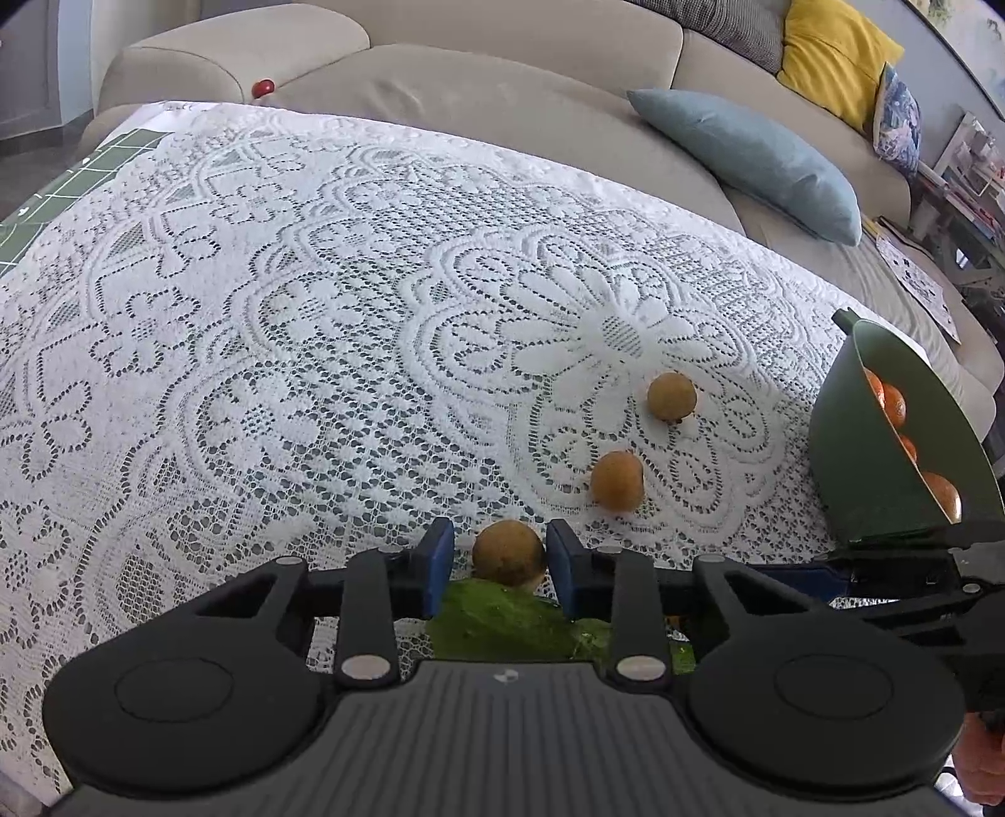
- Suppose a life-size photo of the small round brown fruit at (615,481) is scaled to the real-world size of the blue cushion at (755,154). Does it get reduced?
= no
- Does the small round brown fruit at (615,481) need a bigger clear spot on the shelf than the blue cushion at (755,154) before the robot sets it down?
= no
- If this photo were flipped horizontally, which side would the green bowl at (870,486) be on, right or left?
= left
